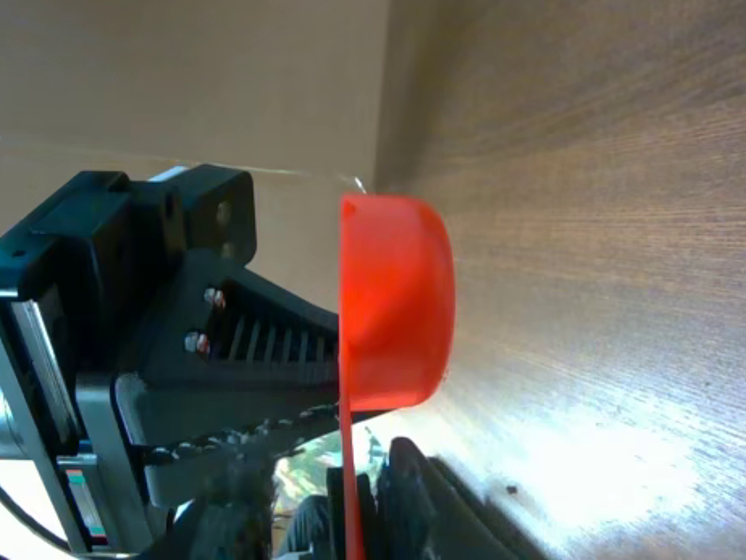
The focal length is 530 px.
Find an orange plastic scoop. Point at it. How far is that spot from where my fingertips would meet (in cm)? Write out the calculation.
Where the fingertips would meet: pixel (331, 461), depth ≈ 9.5 cm
Orange plastic scoop: pixel (396, 252), depth ≈ 12.1 cm
Forward = object depth - fingertip depth = 12.1 - 9.5 = 2.6 cm
Right of the fingertips ≈ 1.5 cm
Down from the fingertips ≈ -3.9 cm
Straight-line distance = sqrt(forward^2 + right^2 + down^2) = sqrt(2.6^2 + 1.5^2 + (-3.9)^2) = 4.9 cm
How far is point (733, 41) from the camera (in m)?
0.26
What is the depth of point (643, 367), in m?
0.30
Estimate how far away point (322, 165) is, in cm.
89.6
